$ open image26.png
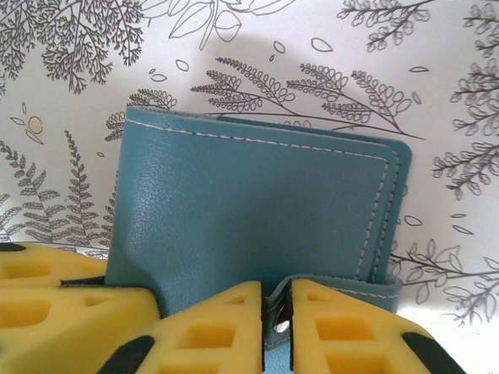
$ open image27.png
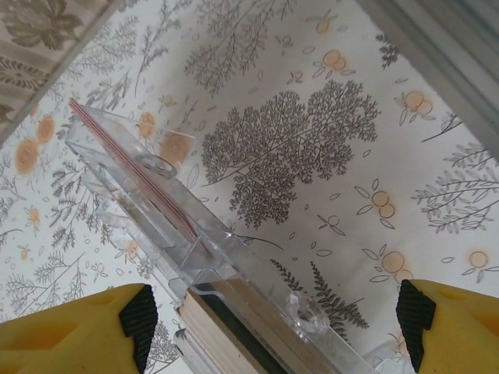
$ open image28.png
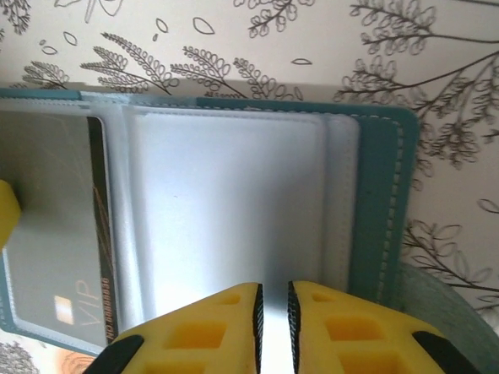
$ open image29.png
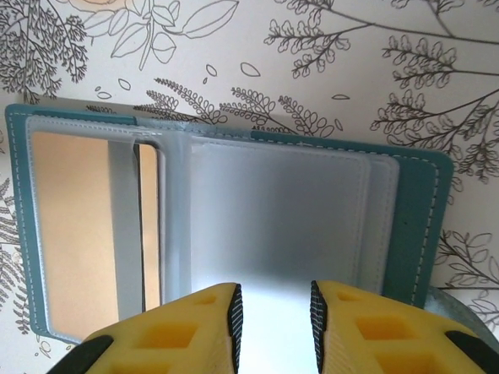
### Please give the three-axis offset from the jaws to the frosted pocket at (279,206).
0.1 centimetres right, 1.8 centimetres up, 2.0 centimetres forward

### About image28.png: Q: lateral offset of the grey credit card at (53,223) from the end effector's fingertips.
8.0 centimetres left

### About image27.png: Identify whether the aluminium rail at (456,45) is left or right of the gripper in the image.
right

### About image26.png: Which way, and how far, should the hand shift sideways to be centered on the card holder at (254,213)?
0.6 centimetres left

